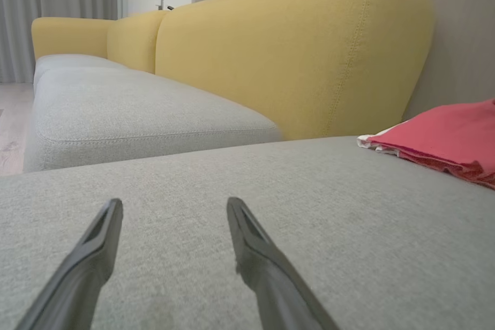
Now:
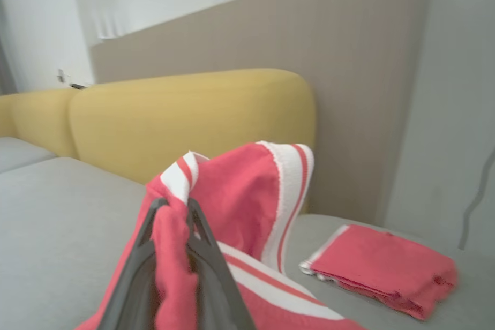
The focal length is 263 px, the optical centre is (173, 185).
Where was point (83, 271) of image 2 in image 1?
[131, 110]
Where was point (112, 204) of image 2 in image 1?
[174, 92]
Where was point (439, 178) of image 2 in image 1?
out of view
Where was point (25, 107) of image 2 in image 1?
[120, 28]
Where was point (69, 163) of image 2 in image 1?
[144, 73]
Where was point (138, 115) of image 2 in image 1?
[226, 19]
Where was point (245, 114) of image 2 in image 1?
[347, 4]
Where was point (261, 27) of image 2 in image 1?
out of view
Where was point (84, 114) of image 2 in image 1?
[173, 28]
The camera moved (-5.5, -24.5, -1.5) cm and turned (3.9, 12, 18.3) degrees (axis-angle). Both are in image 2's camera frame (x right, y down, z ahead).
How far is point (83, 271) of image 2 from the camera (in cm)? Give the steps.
Same point in image 1: (131, 110)
Lens distortion: small
Corrected for the turn = (131, 110) rotated by (-3.9, -12, -18.3) degrees = (53, 151)
Parallax in y = 151 - 271 = -120 px
Pixels from centre = 151 - 185 = -34 px
Depth = (focal length × move down - pixels from centre × move ahead) / parallax = (263 × (-24.5) - (-34) × (-1.5)) / (-120) = (-6443.5 - 51) / (-120) = -6494.5 / (-120) = 54.1 cm
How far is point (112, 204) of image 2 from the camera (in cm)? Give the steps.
Same point in image 1: (174, 92)
Lens distortion: small
Corrected for the turn = (174, 92) rotated by (-3.9, -12, -18.3) degrees = (93, 122)
Parallax in y = 122 - 204 = -82 px
Pixels from centre = 122 - 185 = -63 px
Depth = (focal length × move down - pixels from centre × move ahead) / parallax = (263 × (-24.5) - (-63) × (-1.5)) / (-82) = (-6443.5 - 94.5) / (-82) = -6538 / (-82) = 79.7 cm
